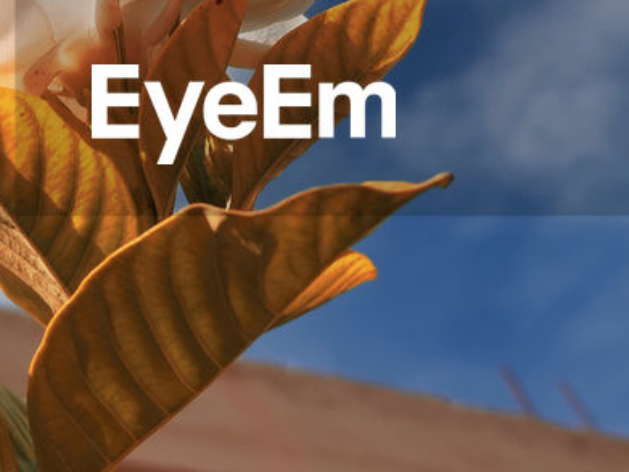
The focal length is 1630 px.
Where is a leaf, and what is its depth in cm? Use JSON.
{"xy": [177, 322], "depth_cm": 25.5}
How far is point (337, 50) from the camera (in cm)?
29.9
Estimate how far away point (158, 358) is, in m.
0.26
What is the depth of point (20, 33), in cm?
29.9
